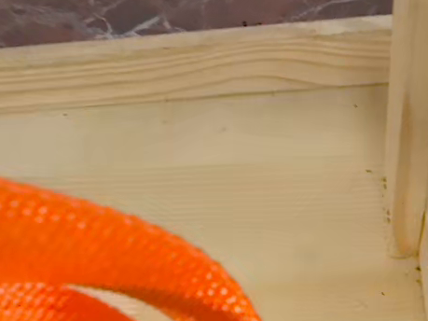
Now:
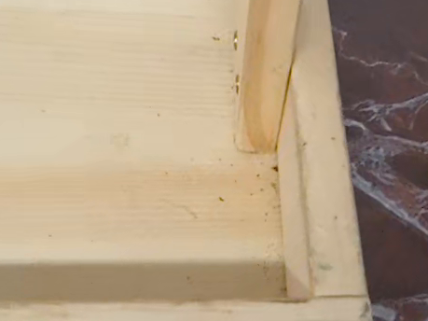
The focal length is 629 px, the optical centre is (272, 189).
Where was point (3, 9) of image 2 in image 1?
[226, 165]
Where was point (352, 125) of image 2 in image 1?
out of view
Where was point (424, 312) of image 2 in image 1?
out of view
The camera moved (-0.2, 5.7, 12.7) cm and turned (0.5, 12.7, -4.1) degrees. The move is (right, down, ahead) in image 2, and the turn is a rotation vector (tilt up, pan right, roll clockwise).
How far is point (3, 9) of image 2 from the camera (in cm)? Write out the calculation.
Match in image 1: (226, 165)
Lens distortion: small, but non-square pixels can throw off triangulation
Estimated depth ~ 28.0 cm
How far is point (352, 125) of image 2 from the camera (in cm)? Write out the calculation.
Match in image 1: out of view, so can't triangulate
Estimated depth ~ 27.8 cm
